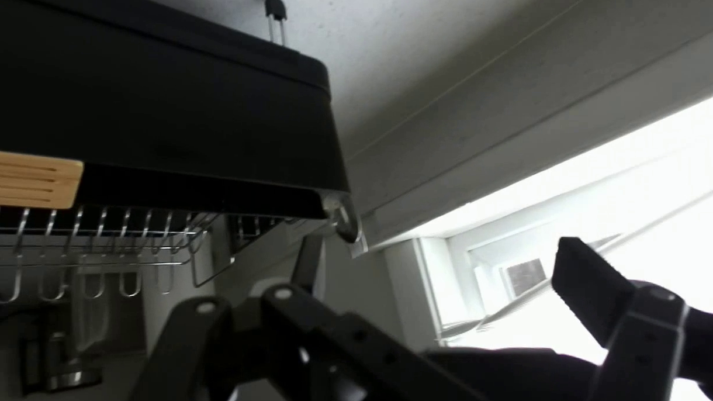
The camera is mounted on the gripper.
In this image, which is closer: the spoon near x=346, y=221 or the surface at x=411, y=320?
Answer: The spoon near x=346, y=221.
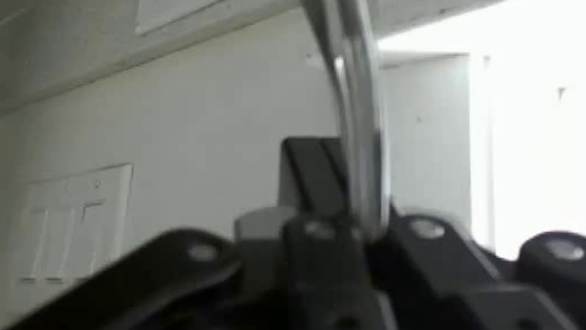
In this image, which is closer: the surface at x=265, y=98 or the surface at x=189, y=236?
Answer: The surface at x=189, y=236.
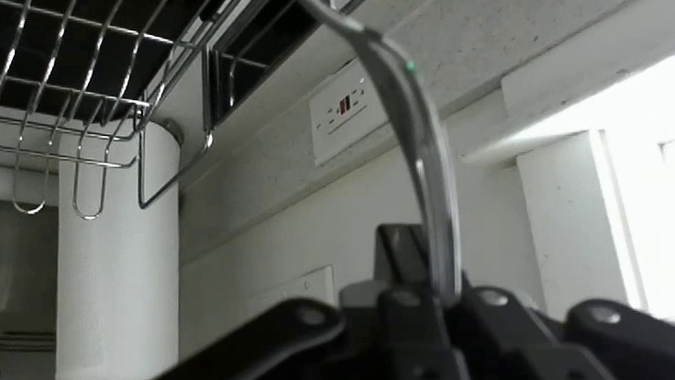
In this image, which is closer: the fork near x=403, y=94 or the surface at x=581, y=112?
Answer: The fork near x=403, y=94.
